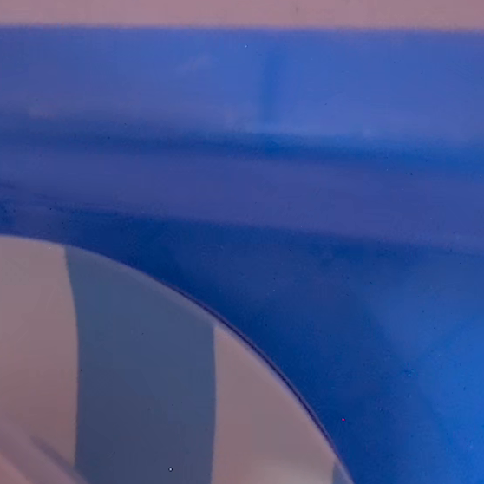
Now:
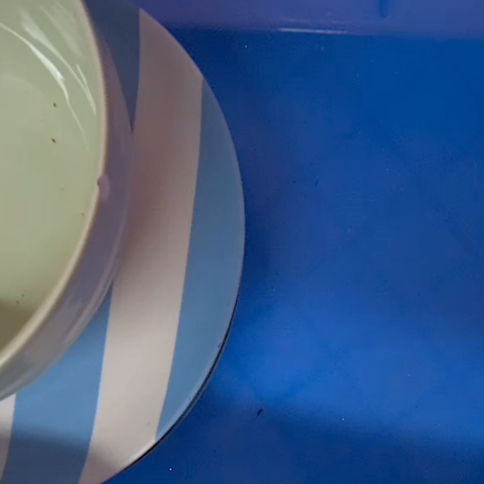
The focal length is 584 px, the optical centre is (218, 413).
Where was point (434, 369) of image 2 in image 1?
out of view
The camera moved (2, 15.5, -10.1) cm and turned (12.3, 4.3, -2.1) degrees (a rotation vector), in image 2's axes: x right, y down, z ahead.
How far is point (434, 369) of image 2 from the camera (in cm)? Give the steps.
Same point in image 1: out of view, so can't triangulate
Depth by eye ≈ 24.4 cm
